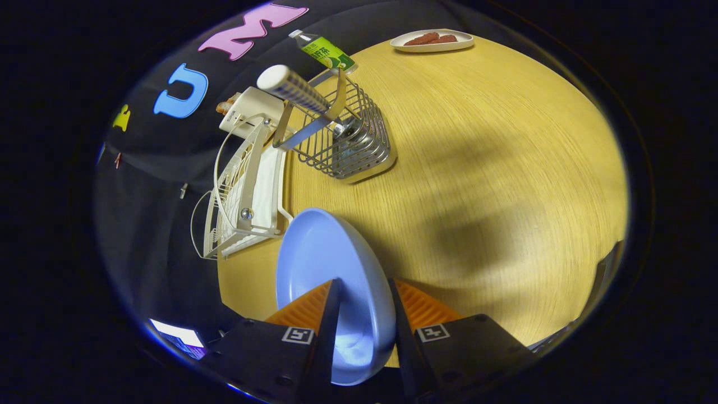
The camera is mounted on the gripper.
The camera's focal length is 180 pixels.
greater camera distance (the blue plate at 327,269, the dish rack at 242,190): The dish rack
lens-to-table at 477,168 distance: 5 inches
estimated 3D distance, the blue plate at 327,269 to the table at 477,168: 7 inches
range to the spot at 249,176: 8 inches
